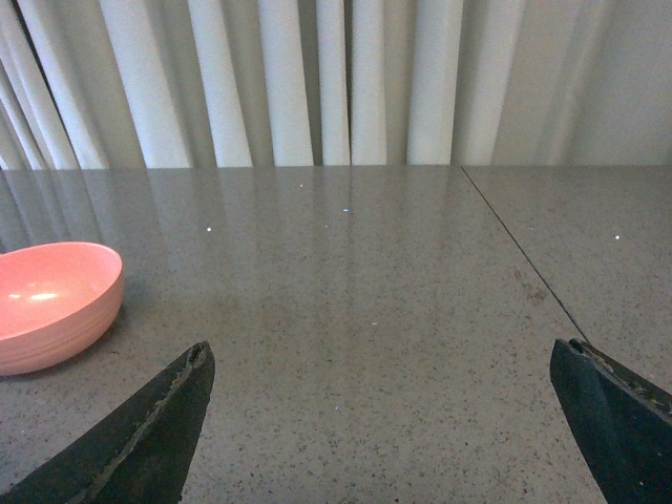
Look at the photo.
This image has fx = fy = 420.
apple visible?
No.
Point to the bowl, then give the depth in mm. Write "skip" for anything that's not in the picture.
(47,305), 361 mm
